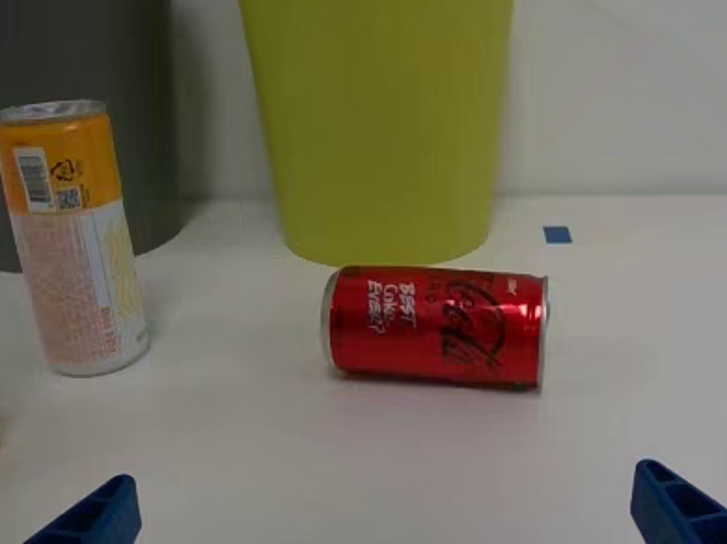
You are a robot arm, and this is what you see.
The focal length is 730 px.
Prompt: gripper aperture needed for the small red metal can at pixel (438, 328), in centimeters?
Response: Roughly 5.5 cm

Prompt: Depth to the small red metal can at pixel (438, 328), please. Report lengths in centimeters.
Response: Roughly 33.4 cm

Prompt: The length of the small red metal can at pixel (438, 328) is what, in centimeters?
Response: Roughly 9.9 cm

